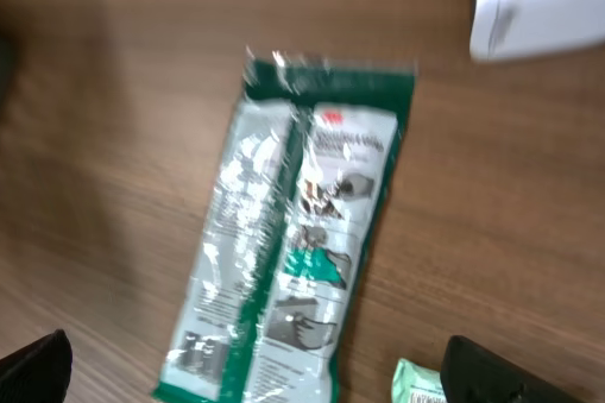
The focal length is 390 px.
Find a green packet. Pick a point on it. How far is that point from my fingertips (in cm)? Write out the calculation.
Where the fingertips would meet: at (255, 354), depth: about 9.5 cm
Green packet: at (249, 373), depth: about 27.5 cm
Ahead = object depth - fingertip depth = 27.5 - 9.5 = 18.0 cm
Right of the fingertips: about -0.5 cm
Down from the fingertips: about 8.0 cm
Straight-line distance = sqrt(ahead^2 + right^2 + down^2) = sqrt(18.0^2 + (-0.5)^2 + 8.0^2) = 19.7 cm
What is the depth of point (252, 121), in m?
0.321
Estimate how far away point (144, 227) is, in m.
0.355
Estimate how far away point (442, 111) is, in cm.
28.1
